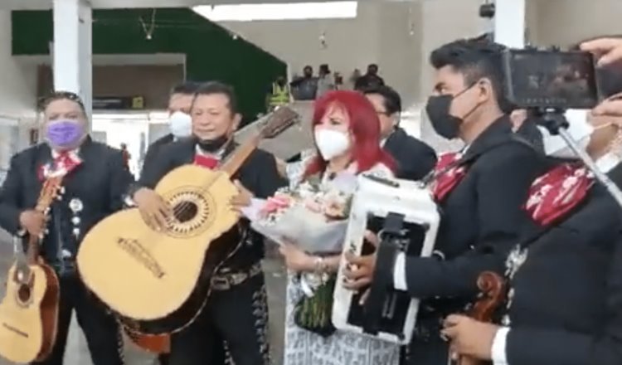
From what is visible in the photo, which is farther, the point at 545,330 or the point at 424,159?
the point at 424,159

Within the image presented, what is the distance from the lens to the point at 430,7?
1077cm

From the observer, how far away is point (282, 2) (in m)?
7.06

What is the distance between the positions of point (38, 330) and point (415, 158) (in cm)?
196

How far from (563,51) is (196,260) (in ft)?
6.22

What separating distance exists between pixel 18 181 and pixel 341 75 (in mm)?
10702

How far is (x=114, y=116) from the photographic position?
1739cm

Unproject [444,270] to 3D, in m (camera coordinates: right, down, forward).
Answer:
(0.31, 0.20, 2.29)

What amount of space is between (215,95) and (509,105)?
209 centimetres

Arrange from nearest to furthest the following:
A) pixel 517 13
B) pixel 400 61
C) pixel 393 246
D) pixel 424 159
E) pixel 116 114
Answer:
pixel 393 246 < pixel 424 159 < pixel 517 13 < pixel 400 61 < pixel 116 114

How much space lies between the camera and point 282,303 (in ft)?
23.7

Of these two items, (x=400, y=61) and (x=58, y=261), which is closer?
(x=58, y=261)

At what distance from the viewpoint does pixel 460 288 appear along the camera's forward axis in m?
2.29

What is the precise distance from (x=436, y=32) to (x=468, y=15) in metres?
0.90

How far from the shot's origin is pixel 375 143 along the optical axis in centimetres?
297

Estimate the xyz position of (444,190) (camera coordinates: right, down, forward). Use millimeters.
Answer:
(325, 19, 2420)

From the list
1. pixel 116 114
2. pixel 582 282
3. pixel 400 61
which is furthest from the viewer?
pixel 116 114

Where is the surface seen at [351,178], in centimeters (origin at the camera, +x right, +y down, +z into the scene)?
(12, -1, 286)

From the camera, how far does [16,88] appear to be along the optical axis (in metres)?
15.3

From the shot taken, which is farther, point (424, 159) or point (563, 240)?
point (424, 159)

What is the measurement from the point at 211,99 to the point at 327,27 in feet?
39.5

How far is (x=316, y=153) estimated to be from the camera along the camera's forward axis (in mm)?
3150

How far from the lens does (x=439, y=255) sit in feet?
7.89
